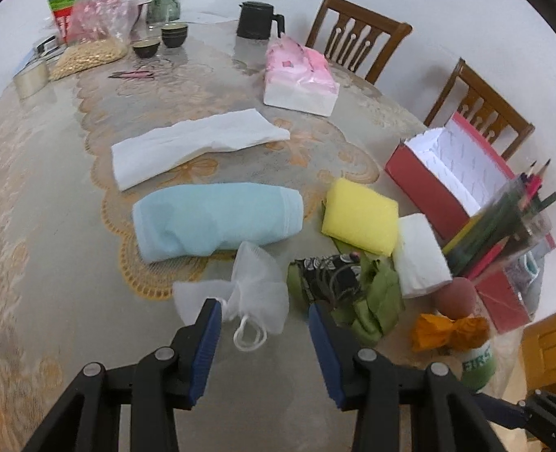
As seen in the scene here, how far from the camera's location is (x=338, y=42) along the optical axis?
2.796 feet

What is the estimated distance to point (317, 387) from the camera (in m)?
0.149

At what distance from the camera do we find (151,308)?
0.506 feet

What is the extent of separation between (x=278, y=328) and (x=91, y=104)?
0.396 meters

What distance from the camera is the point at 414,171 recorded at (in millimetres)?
259

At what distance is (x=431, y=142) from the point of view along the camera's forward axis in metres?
0.344

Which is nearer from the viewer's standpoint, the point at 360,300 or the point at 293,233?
the point at 360,300

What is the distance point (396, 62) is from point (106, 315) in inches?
53.74

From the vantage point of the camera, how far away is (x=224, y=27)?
0.575 m

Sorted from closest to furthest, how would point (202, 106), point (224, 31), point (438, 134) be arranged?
point (202, 106) < point (438, 134) < point (224, 31)

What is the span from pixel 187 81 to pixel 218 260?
12.26 inches

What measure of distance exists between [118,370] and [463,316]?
23.7 cm

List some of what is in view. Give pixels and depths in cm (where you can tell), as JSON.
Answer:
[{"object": "white mesh drawstring bag", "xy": [251, 285]}, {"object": "long white cloth", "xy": [196, 147], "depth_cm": 22.3}, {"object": "pink tissue pack", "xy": [300, 78], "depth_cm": 28.5}, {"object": "black jug", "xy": [257, 19]}, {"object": "rolled blue towel", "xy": [216, 220], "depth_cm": 17.5}]

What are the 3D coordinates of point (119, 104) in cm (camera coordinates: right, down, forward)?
(-22.4, -18.1, 27.6)

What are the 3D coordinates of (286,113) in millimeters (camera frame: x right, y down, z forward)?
(13, -153, 319)

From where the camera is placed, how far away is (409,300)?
20.2 centimetres

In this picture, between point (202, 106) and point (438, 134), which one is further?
point (438, 134)

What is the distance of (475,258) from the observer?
17.2 cm
